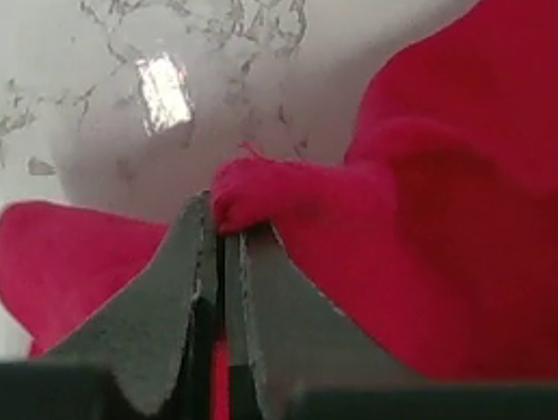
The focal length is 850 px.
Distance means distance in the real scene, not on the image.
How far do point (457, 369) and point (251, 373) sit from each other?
20.3 centimetres

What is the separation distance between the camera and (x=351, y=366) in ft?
0.257

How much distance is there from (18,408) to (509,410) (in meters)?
0.019

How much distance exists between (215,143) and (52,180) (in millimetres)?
61

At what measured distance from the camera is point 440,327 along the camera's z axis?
0.260 m

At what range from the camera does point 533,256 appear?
267mm

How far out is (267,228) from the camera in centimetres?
12.4

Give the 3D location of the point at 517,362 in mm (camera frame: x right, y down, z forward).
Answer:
(74, 47, 275)

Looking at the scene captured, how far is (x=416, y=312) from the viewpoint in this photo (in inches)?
9.81

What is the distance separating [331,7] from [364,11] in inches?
0.43

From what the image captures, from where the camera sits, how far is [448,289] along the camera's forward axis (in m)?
0.263

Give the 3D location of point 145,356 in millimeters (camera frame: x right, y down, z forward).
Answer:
(-13, 14, 81)

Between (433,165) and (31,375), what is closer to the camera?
(31,375)

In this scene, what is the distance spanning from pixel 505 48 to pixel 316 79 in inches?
2.64

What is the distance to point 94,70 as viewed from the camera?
0.965 feet

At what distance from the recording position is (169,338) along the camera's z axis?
8.5 cm

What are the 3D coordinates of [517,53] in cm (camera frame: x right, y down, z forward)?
(7.0, -4.6, 25.0)

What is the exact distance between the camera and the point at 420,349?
0.252 meters

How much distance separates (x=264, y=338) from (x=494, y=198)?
190 millimetres
